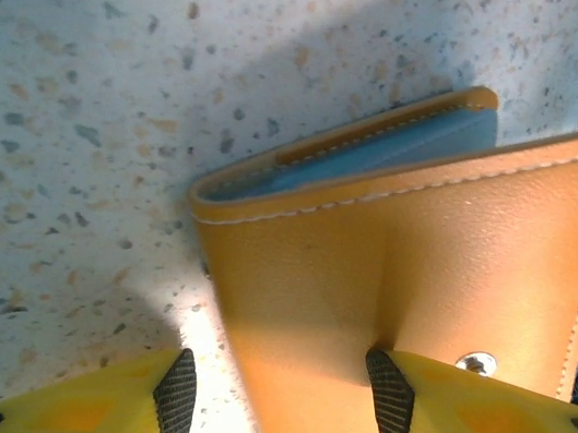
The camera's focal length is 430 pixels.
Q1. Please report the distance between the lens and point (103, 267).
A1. About 3.0 in.

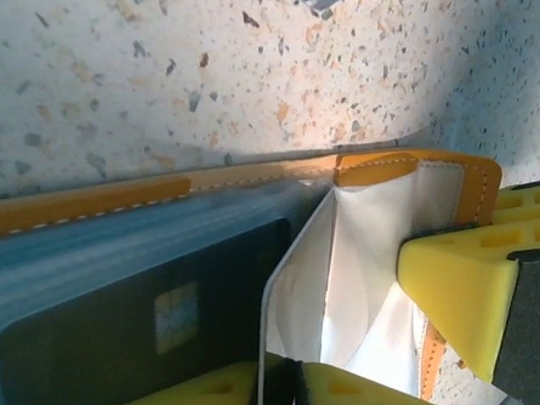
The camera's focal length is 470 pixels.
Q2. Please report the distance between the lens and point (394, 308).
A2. About 5.7 in.

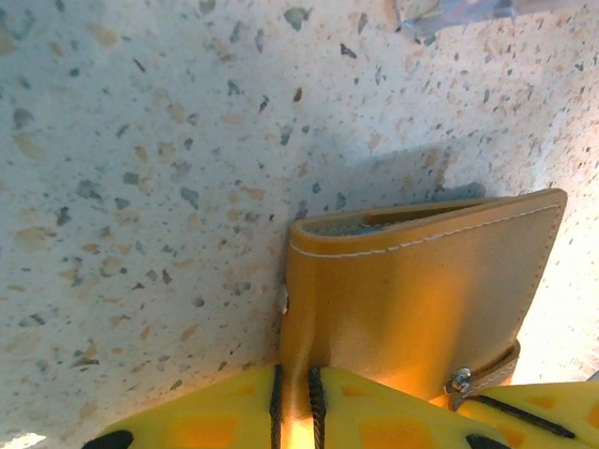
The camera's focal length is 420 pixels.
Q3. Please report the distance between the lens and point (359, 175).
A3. About 3.4 in.

